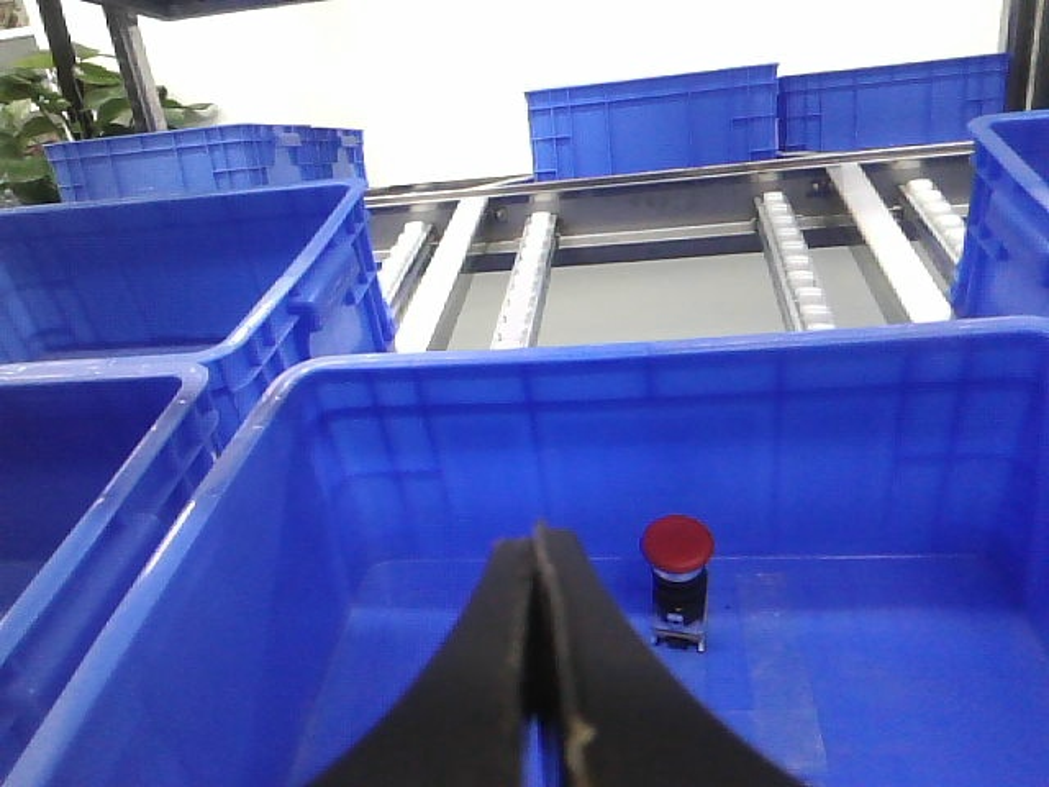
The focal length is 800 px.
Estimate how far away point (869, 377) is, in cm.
43.4
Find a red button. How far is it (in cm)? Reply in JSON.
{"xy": [676, 541], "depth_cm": 43.7}
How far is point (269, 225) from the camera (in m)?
0.793
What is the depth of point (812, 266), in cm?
87.6
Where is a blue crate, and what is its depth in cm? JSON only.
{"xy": [864, 468], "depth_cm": 46.6}
